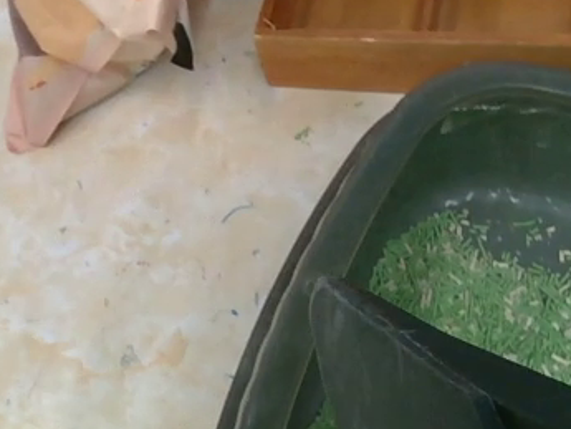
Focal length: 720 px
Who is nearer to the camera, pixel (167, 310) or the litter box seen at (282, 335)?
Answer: the litter box seen at (282, 335)
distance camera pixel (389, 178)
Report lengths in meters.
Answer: 0.272 m
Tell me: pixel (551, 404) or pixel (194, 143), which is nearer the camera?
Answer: pixel (551, 404)
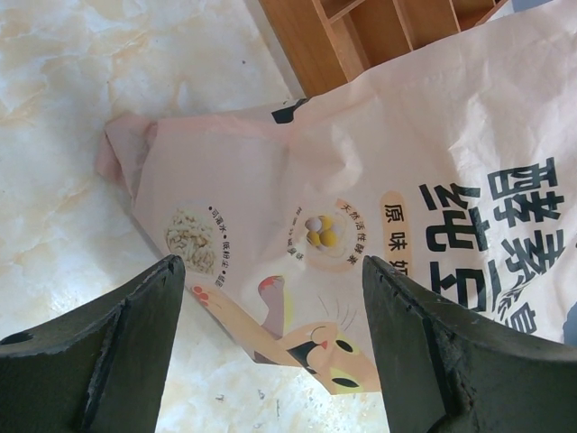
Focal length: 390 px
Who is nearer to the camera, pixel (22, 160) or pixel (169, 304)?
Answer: pixel (169, 304)
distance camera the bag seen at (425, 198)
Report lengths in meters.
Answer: 0.159 m
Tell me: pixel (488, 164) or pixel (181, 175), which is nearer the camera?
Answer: pixel (488, 164)
